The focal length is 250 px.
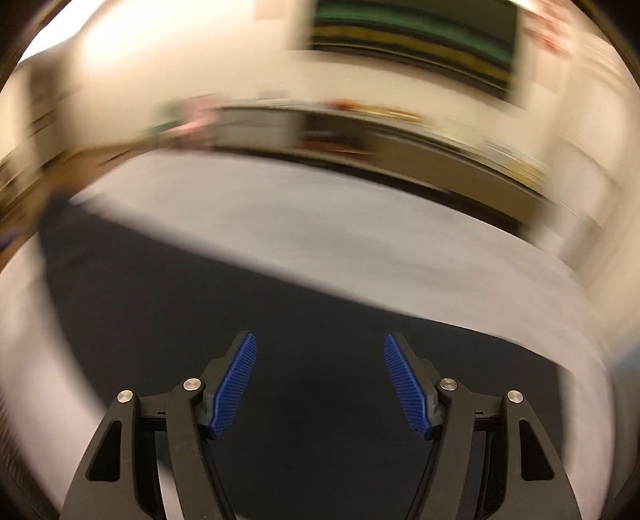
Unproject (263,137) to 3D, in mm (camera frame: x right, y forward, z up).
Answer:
(-390, 1534, 928)

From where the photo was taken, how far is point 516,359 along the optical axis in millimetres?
219

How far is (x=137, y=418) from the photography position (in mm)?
53

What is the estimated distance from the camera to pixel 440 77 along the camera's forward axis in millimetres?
1198

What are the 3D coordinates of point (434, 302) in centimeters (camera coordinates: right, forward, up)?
(14.4, 28.3, -4.1)

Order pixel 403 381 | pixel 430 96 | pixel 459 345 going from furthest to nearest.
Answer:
pixel 430 96
pixel 459 345
pixel 403 381

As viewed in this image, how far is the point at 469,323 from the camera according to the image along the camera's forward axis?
0.848ft

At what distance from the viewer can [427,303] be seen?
28.2cm

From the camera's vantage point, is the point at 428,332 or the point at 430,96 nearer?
the point at 428,332

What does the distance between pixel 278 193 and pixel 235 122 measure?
1478 millimetres

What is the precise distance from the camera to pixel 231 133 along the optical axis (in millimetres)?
1562

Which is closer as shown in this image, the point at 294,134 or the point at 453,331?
the point at 453,331

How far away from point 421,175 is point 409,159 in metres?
0.131

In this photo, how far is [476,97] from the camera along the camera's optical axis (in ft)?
3.931

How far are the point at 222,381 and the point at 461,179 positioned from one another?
5.672ft

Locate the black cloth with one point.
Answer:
[199, 303]

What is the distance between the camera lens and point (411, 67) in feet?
3.978

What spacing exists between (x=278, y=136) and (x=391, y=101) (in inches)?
34.09

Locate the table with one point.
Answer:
(360,239)
